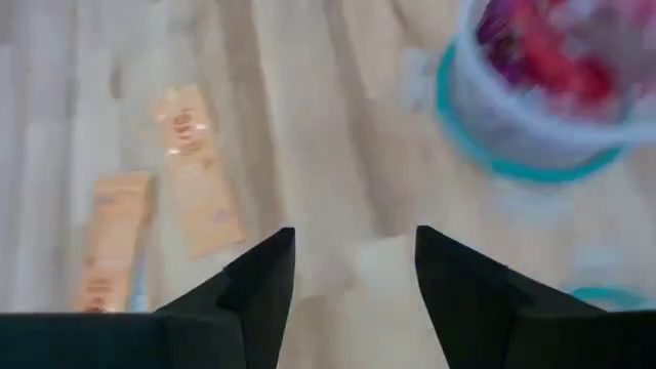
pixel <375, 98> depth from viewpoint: 12 in
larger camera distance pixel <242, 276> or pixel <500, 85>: pixel <500, 85>
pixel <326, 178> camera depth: 11 in
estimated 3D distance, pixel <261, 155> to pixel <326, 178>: 2 in
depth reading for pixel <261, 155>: 11 in
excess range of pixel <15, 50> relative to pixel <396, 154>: 2 in
